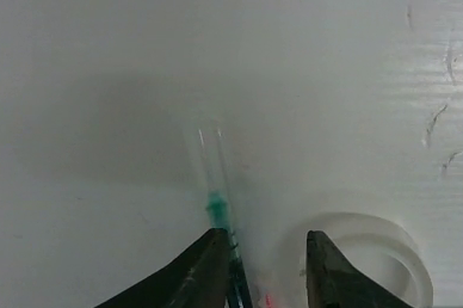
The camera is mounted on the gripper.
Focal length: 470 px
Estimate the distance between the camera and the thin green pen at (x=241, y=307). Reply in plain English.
Approximately 19.1 cm.
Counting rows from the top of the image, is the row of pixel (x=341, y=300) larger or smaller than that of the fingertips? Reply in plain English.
The row number is larger for pixel (x=341, y=300).
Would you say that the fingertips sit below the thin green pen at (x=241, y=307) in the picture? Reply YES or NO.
NO.
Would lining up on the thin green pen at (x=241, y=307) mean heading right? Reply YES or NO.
NO
